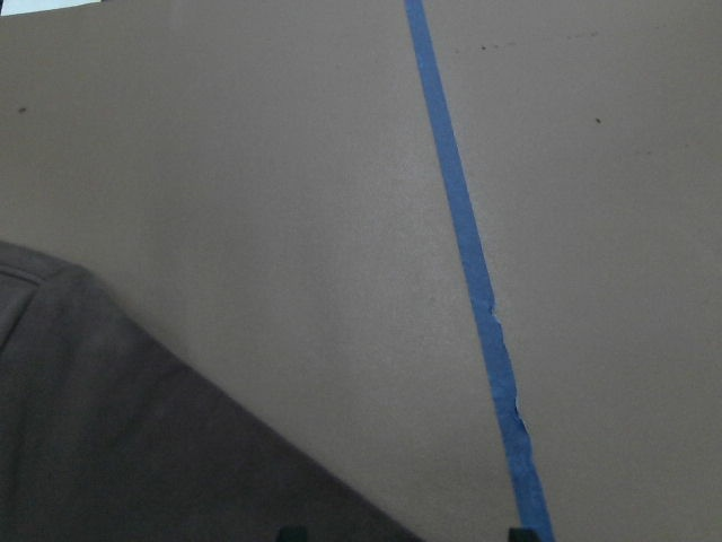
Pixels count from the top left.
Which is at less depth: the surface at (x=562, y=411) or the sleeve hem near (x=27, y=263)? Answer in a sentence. The surface at (x=562, y=411) and the sleeve hem near (x=27, y=263) differ in depth, and the closer of them is the surface at (x=562, y=411).
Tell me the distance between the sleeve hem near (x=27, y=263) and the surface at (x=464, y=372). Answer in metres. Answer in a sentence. The surface at (x=464, y=372) lies at a distance from the sleeve hem near (x=27, y=263) of about 0.197 m.
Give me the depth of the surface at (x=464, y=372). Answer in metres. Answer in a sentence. The distance between the lens and the surface at (x=464, y=372) is 0.205 m.
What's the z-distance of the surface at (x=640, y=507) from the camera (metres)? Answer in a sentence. The camera is separated from the surface at (x=640, y=507) by 0.181 m.
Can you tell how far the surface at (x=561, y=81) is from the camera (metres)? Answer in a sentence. By my estimate, the surface at (x=561, y=81) is 0.269 m from the camera.
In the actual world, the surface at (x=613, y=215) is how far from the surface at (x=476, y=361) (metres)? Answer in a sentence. As the crow flies, the surface at (x=613, y=215) to the surface at (x=476, y=361) is 0.094 m.
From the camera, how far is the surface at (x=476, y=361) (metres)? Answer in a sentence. The surface at (x=476, y=361) has a depth from the camera of 0.206 m.
